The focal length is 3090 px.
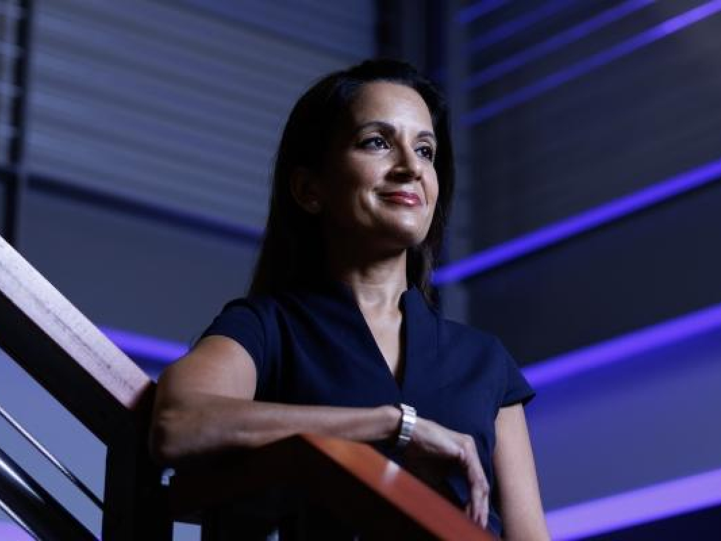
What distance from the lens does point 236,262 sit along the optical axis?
341 inches

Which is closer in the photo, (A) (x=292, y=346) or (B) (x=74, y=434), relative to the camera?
(A) (x=292, y=346)

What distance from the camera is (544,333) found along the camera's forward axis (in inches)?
340

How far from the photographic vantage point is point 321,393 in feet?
11.0

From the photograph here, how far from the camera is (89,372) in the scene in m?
2.70

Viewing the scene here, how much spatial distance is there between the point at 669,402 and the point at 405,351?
439cm

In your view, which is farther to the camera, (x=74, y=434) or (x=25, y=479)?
(x=74, y=434)

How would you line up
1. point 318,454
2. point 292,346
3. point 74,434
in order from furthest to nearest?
point 74,434 → point 292,346 → point 318,454

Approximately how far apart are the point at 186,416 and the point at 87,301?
17.0 feet

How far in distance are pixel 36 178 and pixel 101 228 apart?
1.00 ft

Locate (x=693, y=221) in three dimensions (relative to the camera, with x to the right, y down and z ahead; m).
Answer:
(0.86, -0.13, 8.01)

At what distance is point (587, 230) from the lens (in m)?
8.54

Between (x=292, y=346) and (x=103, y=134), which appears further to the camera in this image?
(x=103, y=134)

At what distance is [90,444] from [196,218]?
47.8 inches

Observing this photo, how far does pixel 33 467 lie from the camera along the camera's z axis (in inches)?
274

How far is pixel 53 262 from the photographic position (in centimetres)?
786

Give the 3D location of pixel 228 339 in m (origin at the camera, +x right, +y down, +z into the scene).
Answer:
(-0.14, 0.07, 3.28)

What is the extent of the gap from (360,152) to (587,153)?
16.2 feet

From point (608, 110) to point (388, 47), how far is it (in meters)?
1.28

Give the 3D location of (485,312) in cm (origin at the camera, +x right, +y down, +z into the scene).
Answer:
(37, 12, 907)

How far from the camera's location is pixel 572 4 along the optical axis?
29.6 feet

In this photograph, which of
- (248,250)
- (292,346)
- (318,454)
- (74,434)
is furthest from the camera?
(248,250)

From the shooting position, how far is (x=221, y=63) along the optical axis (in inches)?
352
